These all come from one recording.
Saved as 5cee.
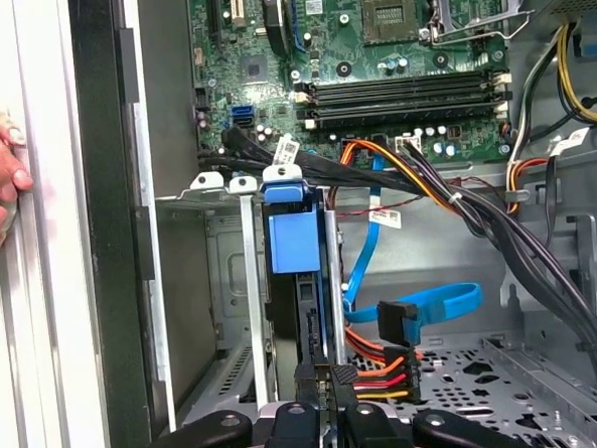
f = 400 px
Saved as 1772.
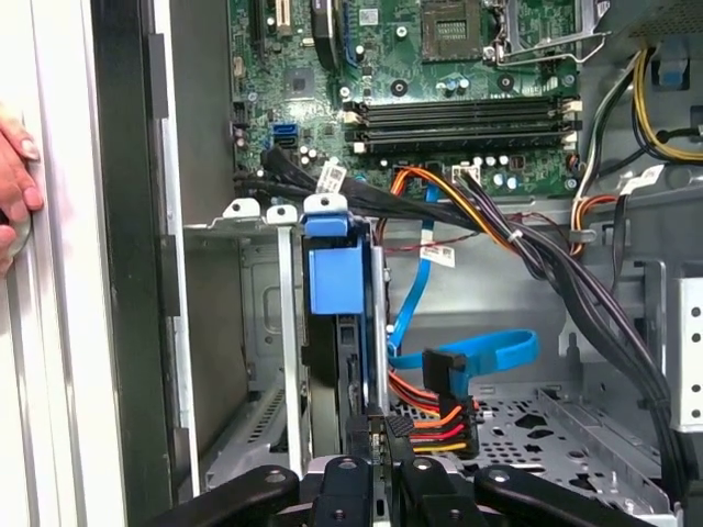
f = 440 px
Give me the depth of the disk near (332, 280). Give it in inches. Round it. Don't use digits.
Seven inches.
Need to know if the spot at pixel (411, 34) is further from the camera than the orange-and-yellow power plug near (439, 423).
Yes.
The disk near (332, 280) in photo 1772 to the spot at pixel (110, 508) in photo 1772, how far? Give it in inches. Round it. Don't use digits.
Thirteen inches.
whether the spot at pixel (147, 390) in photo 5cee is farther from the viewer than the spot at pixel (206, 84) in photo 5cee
No.
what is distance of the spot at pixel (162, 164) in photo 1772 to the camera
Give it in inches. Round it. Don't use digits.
Seven inches.
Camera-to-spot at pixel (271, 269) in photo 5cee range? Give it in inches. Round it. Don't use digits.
Seven inches.
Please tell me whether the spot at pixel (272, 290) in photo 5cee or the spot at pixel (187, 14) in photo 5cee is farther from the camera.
The spot at pixel (187, 14) in photo 5cee.
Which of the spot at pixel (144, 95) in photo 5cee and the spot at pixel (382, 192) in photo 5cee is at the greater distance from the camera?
The spot at pixel (382, 192) in photo 5cee.
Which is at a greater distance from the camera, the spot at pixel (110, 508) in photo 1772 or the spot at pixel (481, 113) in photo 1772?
The spot at pixel (110, 508) in photo 1772.
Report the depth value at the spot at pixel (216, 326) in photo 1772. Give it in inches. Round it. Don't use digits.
Ten inches.
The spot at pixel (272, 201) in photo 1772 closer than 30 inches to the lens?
Yes.
